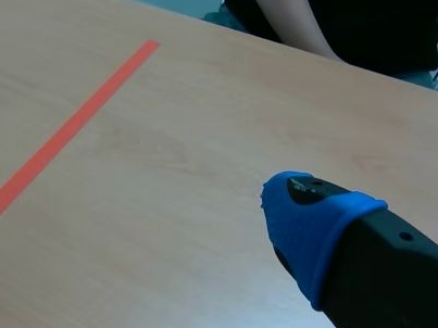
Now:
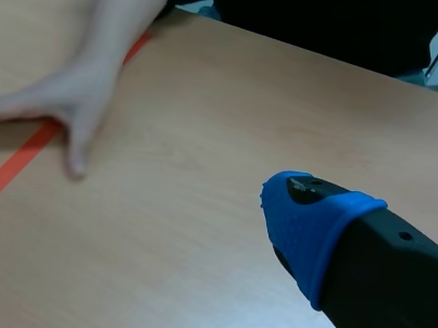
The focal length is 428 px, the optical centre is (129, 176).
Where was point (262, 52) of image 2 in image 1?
[268, 56]
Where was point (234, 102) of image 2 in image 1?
[241, 106]
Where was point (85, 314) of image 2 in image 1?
[96, 321]
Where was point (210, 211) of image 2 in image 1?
[220, 216]
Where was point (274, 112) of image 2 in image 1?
[282, 115]
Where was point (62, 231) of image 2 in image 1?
[72, 238]
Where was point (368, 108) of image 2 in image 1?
[377, 110]
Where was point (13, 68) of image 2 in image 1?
[20, 77]
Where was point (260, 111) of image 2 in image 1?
[267, 115]
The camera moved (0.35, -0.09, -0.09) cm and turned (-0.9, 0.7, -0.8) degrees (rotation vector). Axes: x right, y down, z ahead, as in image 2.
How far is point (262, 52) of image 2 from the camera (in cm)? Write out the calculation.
Match in image 1: (268, 56)
Lens distortion: small
Corrected for the turn = (268, 56) rotated by (0.9, -0.7, 0.8) degrees = (265, 51)
Disparity in x = 265 - 262 = 3 px, too small to triangulate
Depth ≈ 58.3 cm
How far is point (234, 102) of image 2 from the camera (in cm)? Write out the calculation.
Match in image 1: (241, 106)
Lens distortion: small
Corrected for the turn = (241, 106) rotated by (0.9, -0.7, 0.8) degrees = (237, 101)
Disparity in x = 237 - 234 = 3 px, too small to triangulate
Depth ≈ 50.9 cm
